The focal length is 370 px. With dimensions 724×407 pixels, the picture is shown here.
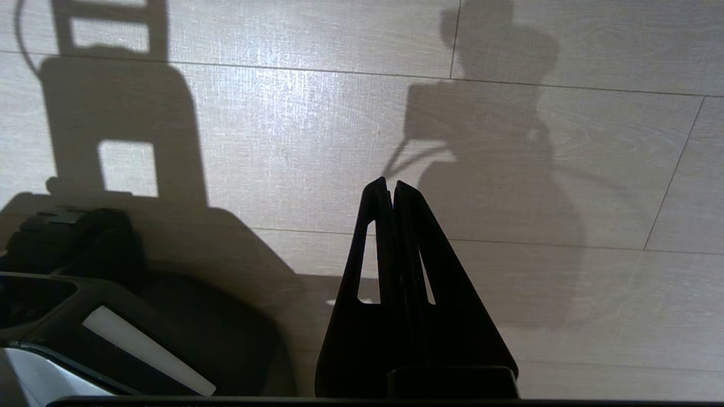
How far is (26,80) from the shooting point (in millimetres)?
409

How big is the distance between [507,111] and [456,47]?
8.8 centimetres

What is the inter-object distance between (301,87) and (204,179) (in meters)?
0.166

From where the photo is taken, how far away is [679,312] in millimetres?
486

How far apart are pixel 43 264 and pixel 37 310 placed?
0.120 meters

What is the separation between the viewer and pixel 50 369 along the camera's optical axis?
24.1 cm

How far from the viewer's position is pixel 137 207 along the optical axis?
46.3 centimetres

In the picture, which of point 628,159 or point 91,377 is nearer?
point 91,377

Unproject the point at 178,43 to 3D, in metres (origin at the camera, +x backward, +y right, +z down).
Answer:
(-0.388, -0.199, -0.172)

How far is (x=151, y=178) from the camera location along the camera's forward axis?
448 millimetres

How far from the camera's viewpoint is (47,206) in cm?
46.7

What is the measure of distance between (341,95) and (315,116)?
3.8 cm

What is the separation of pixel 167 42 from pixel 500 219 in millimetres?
426

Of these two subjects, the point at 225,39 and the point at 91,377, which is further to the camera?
the point at 225,39

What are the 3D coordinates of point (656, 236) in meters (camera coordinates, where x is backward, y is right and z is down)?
(-0.444, 0.359, 0.040)

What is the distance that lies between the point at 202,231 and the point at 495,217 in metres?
0.370

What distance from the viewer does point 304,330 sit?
52.9 centimetres

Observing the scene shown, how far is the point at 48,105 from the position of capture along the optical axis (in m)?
0.418

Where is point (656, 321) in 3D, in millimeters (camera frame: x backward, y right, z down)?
(-493, 399, 160)

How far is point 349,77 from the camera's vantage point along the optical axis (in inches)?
15.46

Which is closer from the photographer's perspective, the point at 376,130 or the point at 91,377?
the point at 91,377
